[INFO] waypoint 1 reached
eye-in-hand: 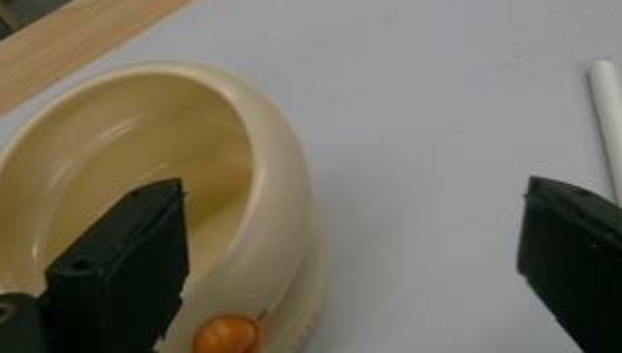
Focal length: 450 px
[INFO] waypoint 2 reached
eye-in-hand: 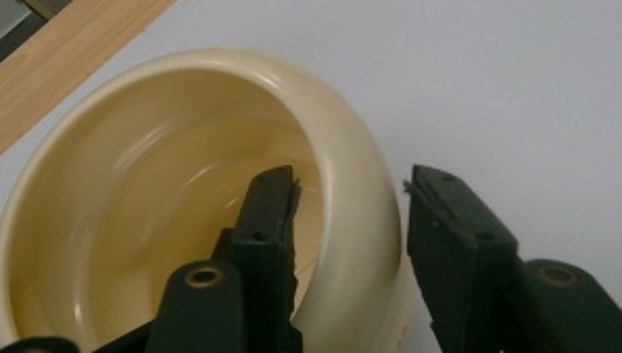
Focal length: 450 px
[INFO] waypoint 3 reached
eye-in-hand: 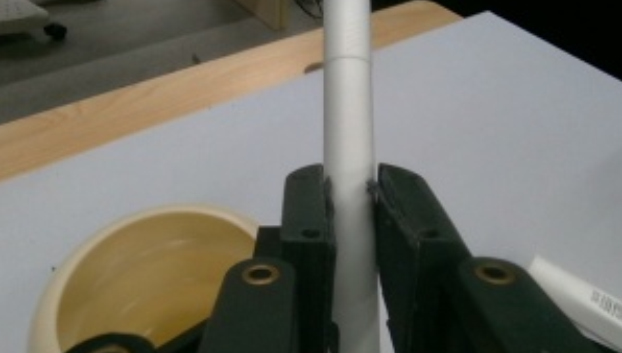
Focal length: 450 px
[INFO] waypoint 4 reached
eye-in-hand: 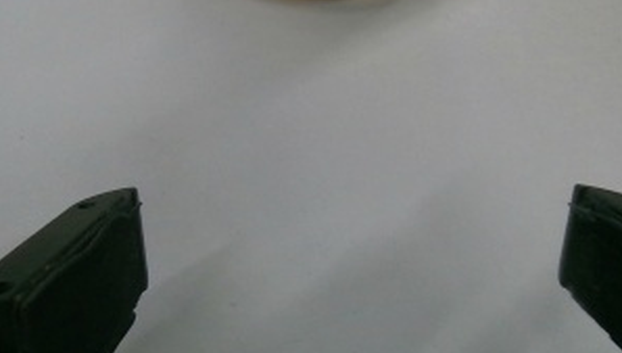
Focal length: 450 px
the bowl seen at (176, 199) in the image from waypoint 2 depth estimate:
16.2 centimetres
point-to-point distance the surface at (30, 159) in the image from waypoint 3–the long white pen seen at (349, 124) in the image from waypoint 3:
36.1 centimetres
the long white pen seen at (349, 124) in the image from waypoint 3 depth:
9.9 centimetres
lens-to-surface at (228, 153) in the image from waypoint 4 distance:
14.1 centimetres
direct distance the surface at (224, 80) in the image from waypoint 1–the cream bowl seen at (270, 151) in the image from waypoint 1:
3.3 centimetres
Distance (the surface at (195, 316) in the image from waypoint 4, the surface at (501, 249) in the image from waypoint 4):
8.7 centimetres
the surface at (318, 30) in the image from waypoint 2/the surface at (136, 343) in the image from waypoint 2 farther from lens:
the surface at (318, 30) in the image from waypoint 2
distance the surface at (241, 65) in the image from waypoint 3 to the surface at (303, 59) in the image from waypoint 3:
7.1 centimetres
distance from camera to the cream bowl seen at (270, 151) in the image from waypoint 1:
12.7 centimetres
